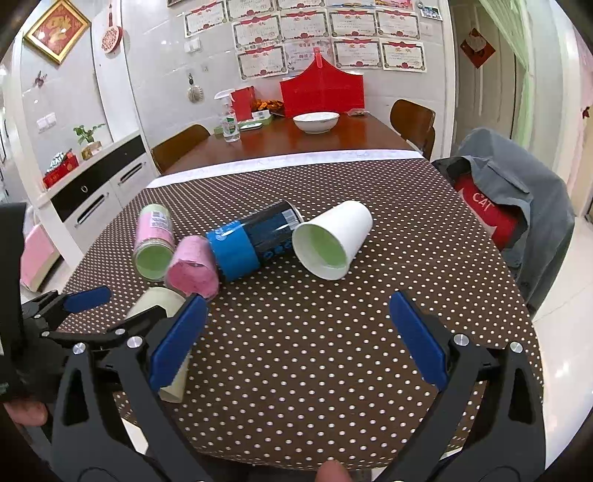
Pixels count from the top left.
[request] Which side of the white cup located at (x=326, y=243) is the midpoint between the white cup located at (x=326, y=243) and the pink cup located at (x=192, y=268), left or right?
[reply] left
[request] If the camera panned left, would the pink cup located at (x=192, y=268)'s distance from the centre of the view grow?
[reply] no
